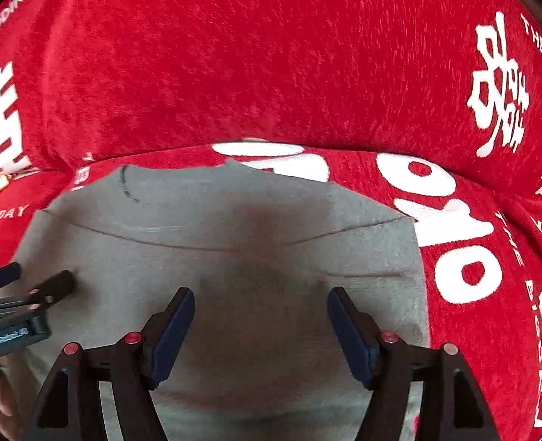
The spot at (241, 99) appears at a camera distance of 19.5 cm.
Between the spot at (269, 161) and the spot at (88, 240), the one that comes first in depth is the spot at (88, 240).
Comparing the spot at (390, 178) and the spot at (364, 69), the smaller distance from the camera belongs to the spot at (364, 69).
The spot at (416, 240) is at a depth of 16.2 cm.
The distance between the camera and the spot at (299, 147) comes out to 24.7 cm.
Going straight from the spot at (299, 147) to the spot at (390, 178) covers 10.4 cm.
